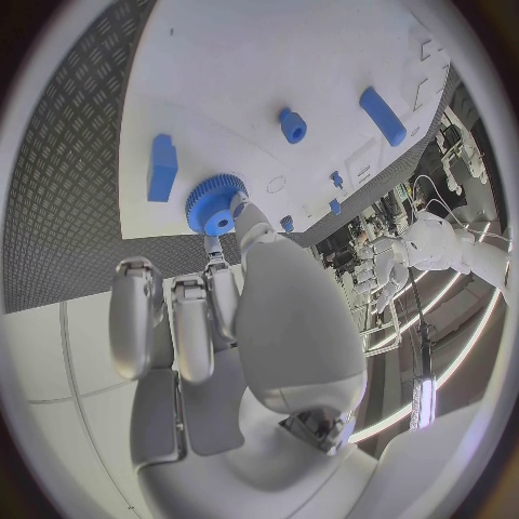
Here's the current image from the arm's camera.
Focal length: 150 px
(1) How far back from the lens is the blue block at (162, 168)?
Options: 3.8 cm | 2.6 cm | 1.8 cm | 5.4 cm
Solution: 5.4 cm
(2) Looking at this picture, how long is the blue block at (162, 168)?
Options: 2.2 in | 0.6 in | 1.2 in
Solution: 1.2 in
